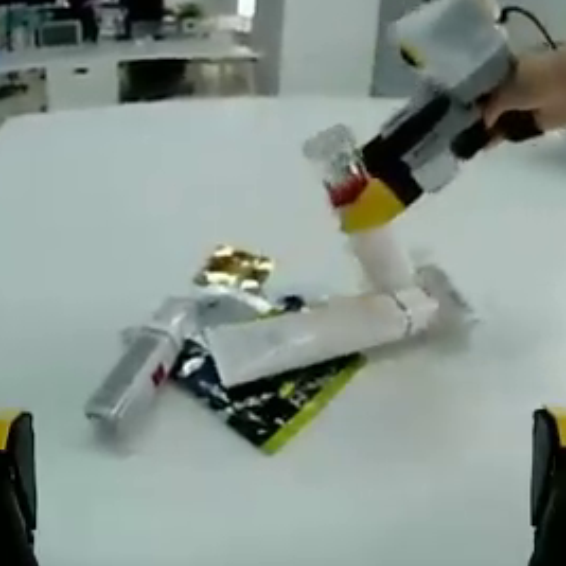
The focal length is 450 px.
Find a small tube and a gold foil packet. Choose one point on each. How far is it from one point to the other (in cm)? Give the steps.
Small tube: at (276, 344), depth ≈ 31.2 cm
Gold foil packet: at (238, 270), depth ≈ 43.7 cm
Difference across the image ≈ 5.4 cm
Depth difference = 43.7 - 31.2 = 12.5 cm
Straight-line distance = √(difference across the image² + depth difference²) = √(5.4² + 12.5²) = 13.6 cm
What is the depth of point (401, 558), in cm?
18.6
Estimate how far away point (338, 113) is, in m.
1.07
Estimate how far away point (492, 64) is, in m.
0.27
